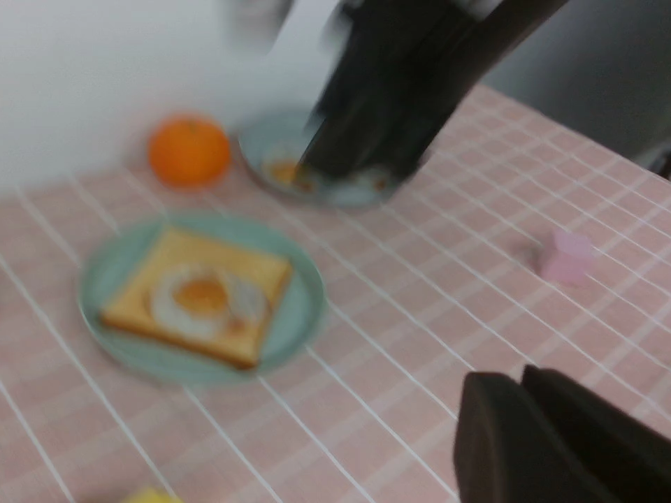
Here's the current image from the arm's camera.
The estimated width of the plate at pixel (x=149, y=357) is 187 mm.
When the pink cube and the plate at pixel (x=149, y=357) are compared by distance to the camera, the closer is the plate.
